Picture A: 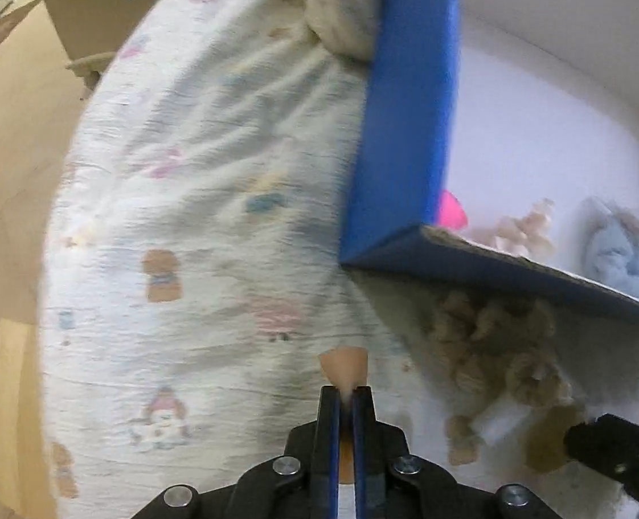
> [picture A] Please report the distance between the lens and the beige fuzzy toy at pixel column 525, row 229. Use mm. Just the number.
146
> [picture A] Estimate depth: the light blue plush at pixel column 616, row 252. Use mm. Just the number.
171
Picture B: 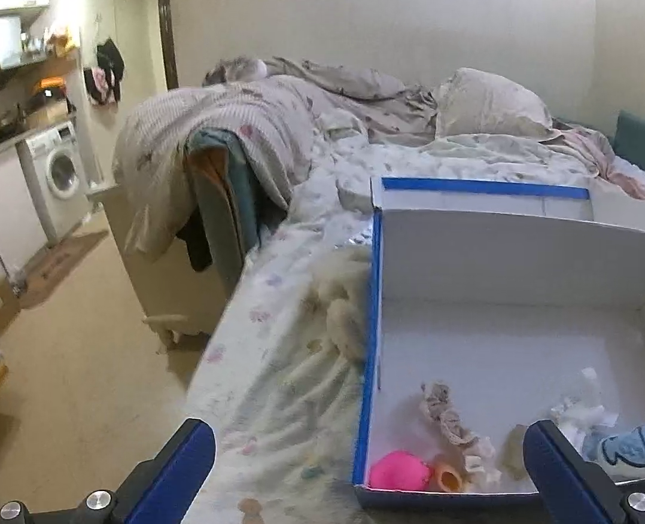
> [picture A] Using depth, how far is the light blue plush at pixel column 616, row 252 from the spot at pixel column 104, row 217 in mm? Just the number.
314
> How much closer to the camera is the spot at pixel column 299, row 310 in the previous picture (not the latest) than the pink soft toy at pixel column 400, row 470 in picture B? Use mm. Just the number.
74
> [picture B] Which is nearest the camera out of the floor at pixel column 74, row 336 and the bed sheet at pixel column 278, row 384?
bed sheet
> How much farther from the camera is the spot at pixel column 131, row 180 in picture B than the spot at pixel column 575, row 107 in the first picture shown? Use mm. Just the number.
513
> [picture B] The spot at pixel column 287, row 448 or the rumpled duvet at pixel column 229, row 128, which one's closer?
spot at pixel column 287, row 448
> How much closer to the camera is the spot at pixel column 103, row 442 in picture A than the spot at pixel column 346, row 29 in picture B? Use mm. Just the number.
1321
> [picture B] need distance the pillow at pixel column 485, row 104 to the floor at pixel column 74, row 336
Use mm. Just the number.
1783
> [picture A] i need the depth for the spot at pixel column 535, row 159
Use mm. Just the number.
199
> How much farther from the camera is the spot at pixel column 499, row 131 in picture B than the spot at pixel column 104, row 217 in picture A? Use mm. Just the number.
891
